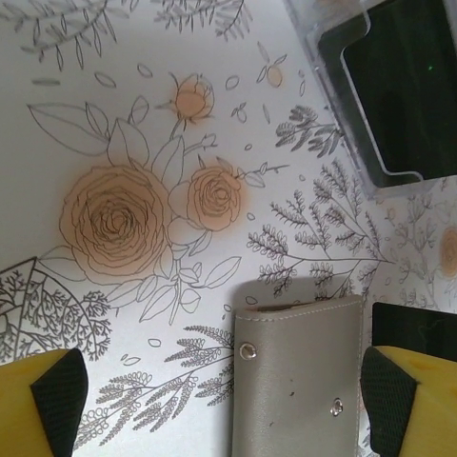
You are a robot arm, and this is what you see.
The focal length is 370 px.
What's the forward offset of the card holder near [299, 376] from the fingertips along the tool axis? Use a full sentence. Along the tool axis, the card holder near [299, 376] sits beyond the tool tip by 1.8 in.
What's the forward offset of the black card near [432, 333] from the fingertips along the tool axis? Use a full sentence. Along the tool axis, the black card near [432, 333] sits beyond the tool tip by 2.7 in.
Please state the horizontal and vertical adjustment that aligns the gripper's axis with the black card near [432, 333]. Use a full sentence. In the end effector's frame, pointing the fingers straight at the black card near [432, 333] calls for a shift of 4.0 in to the right and 2.0 in down.
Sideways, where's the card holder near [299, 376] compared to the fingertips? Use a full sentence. The arm's lateral step to align the jaws with the card holder near [299, 376] is 1.3 in to the right.
